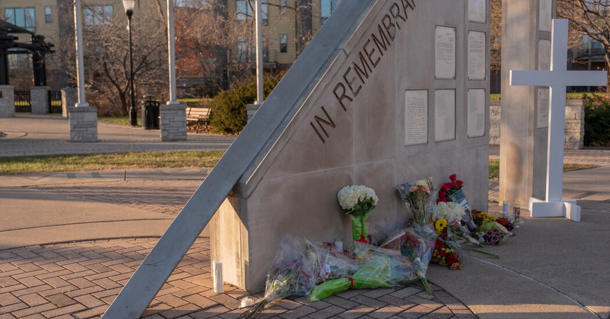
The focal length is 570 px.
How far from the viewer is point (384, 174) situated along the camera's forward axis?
5957 mm

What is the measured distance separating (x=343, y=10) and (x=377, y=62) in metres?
0.63

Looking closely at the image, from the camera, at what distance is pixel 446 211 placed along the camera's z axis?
242 inches

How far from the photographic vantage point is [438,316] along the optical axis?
13.7 ft

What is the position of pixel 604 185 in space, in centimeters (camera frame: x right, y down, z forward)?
(512, 44, 970)

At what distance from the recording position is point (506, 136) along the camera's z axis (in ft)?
26.9

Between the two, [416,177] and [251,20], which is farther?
[251,20]

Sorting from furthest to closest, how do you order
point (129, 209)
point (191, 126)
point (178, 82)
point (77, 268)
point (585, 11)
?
point (178, 82)
point (191, 126)
point (585, 11)
point (129, 209)
point (77, 268)

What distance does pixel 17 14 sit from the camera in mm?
49625

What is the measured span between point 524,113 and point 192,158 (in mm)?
7704

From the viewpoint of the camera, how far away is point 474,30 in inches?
282

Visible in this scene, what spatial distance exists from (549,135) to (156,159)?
864cm

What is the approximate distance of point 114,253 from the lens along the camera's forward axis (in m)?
5.91

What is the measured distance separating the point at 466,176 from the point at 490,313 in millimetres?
3173

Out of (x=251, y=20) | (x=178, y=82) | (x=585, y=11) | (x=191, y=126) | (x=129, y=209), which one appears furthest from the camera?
(x=178, y=82)

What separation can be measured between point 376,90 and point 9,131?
62.2 ft

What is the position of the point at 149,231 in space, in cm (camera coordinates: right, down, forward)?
(-185, 85, 674)

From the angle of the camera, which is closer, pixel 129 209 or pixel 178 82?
pixel 129 209

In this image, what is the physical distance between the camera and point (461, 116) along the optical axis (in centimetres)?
698

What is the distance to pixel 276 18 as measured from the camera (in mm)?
41812

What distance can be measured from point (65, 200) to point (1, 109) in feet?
78.7

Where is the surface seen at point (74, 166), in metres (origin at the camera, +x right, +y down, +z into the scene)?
(-4.85, 0.14, 11.95)
